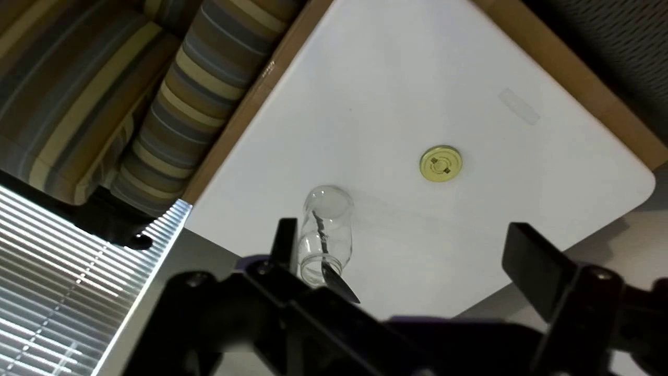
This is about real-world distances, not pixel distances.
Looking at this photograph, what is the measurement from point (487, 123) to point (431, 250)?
0.278 metres

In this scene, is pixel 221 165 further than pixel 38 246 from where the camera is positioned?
No

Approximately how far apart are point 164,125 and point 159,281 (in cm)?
60.4

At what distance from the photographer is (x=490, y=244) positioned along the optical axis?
2.396ft

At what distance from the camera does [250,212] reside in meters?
0.722

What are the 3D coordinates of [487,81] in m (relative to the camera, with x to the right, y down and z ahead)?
(0.219, -0.155, 0.547)

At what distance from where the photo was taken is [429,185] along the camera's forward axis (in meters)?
0.656

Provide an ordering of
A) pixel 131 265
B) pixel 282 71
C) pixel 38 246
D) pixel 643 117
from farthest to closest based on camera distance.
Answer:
pixel 131 265 → pixel 38 246 → pixel 643 117 → pixel 282 71

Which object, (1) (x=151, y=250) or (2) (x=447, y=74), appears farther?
(1) (x=151, y=250)

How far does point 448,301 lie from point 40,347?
0.930 meters

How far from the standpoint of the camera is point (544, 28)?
0.541 m

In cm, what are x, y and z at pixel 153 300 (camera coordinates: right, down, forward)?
(-49.8, 30.5, 106.0)

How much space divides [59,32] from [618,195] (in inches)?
38.51

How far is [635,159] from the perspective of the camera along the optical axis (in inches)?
23.96

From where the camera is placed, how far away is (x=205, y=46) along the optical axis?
60.2cm

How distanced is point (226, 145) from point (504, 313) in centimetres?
83.1

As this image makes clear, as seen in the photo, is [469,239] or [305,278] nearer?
[305,278]

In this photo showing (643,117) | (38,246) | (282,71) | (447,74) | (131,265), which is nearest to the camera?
(447,74)

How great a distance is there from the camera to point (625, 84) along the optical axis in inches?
24.11

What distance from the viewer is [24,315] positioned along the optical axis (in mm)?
894

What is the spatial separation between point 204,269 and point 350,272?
61.2 centimetres

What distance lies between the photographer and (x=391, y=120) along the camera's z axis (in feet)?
1.930

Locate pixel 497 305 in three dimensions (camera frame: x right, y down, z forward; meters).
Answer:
(0.435, 0.310, 1.022)
